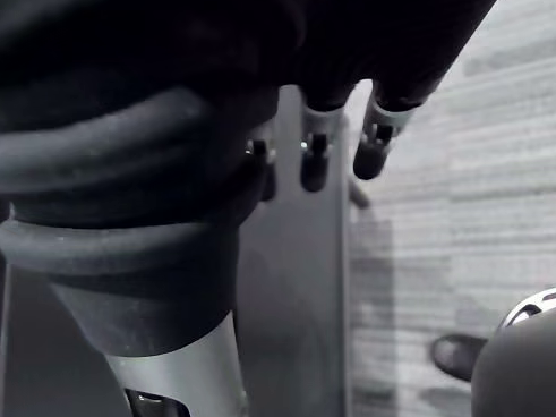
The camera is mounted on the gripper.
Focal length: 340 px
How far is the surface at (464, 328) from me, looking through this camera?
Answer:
Approximately 517 mm
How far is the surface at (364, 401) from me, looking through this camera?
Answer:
Approximately 590 mm
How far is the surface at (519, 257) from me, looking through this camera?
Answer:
Approximately 500 mm
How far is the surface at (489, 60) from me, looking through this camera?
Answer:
Approximately 556 mm
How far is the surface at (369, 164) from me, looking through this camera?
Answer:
Approximately 168 mm
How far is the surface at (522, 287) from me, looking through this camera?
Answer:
Approximately 494 mm
